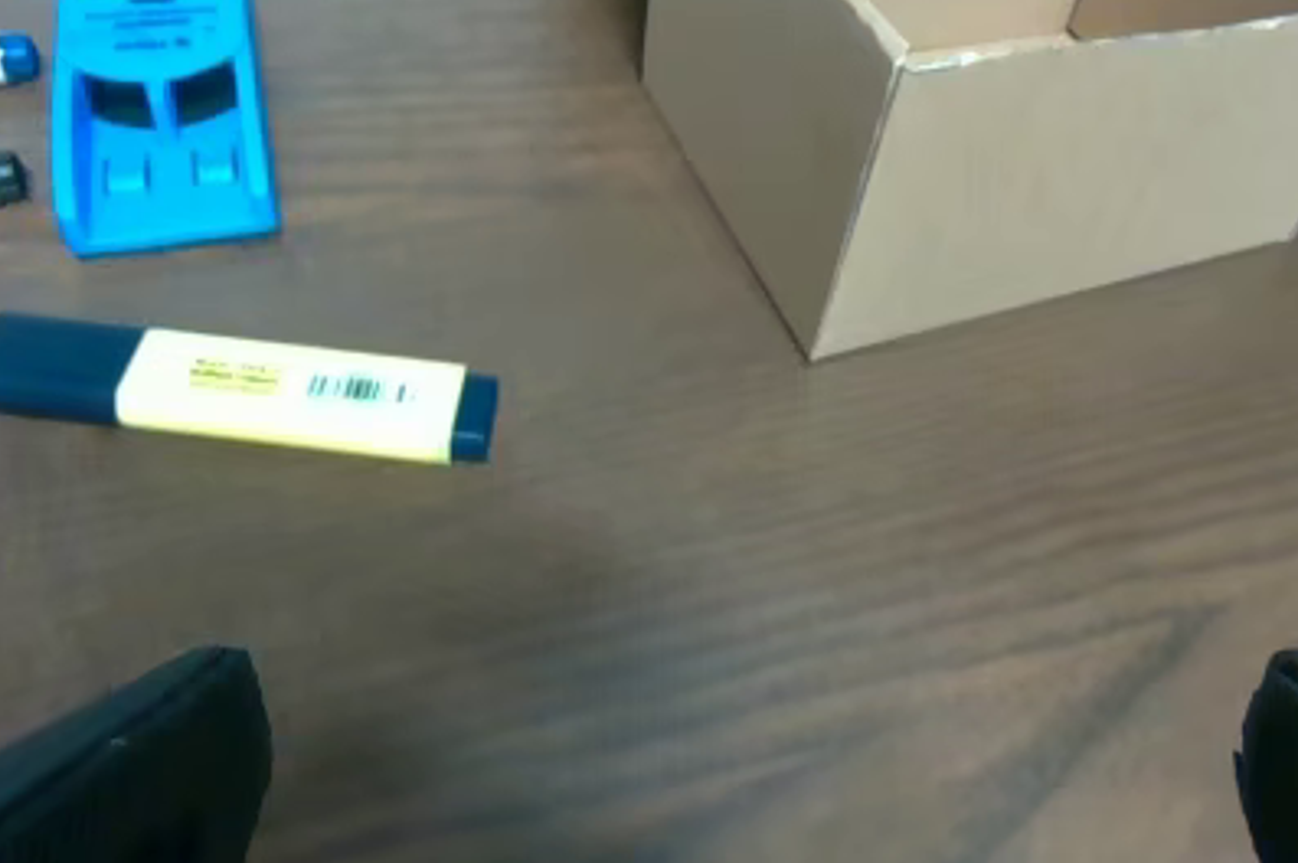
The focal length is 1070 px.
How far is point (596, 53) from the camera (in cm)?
37.9
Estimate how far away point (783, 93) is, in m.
0.271
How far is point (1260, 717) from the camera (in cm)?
9.3
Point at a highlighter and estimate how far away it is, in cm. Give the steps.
Position in the image: (138, 377)
Edge pixels: (224, 435), (236, 338)
Apparent size = √((236 - 224)² + (435 - 338)²) = 98 px
Real size ≈ 2.3 cm
Distance = focal length × real size / apparent size = 1070 × 2.3 / 98 = 25.1 cm
